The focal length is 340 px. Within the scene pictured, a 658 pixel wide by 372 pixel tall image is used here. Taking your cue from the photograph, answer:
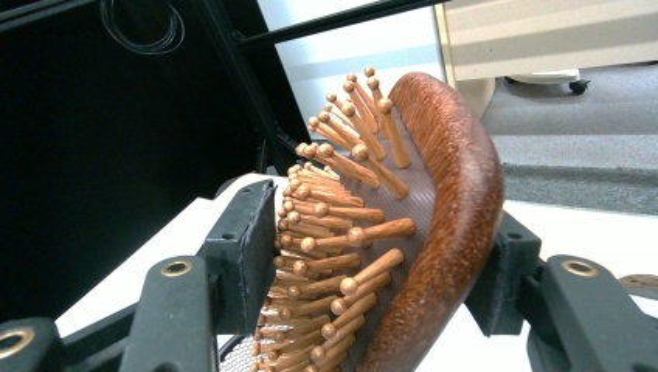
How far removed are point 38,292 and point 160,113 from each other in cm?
70.9

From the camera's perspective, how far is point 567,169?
45.76 inches

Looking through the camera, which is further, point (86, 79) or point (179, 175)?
point (179, 175)

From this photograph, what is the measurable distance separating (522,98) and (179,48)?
1535 millimetres

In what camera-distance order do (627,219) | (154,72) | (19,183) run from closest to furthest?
1. (627,219)
2. (19,183)
3. (154,72)

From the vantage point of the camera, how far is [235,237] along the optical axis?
80mm

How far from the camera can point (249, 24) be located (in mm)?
1261

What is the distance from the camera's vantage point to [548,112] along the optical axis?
4.739 feet

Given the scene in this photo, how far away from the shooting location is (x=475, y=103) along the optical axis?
1481 millimetres

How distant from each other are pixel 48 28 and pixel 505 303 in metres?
1.368

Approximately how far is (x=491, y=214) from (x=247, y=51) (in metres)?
1.399

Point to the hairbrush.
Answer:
(433, 210)

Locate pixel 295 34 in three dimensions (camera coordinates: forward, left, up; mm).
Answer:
(1117, 108, 501)

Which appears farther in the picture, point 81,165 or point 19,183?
point 81,165

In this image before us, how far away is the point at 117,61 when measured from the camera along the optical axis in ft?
3.792

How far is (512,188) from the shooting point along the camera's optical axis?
1186 millimetres

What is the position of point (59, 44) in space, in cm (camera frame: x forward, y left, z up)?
(102.9, 82.5, 43.5)

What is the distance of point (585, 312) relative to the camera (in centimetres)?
6.1
